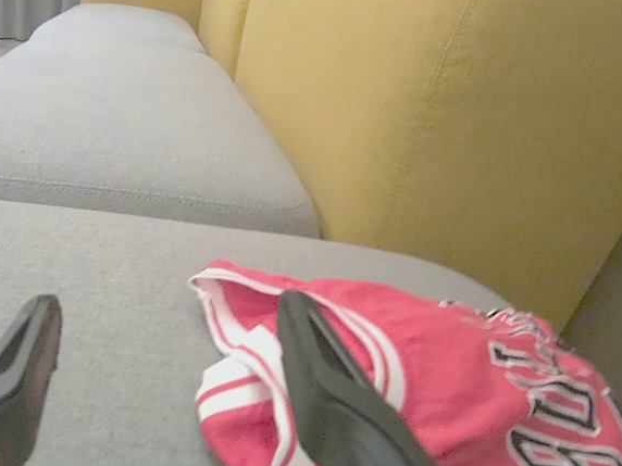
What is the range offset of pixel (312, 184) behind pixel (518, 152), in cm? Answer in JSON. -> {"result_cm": 17.7}
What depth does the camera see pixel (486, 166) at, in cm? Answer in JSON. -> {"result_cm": 63.1}
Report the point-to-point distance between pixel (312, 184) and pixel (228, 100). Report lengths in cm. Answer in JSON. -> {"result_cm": 30.3}
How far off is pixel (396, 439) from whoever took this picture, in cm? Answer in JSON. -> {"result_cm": 7.5}
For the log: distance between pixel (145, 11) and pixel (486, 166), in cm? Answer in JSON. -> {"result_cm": 210.1}
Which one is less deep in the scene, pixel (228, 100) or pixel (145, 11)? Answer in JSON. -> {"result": "pixel (228, 100)"}
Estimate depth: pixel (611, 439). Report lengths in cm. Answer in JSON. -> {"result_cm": 30.3}
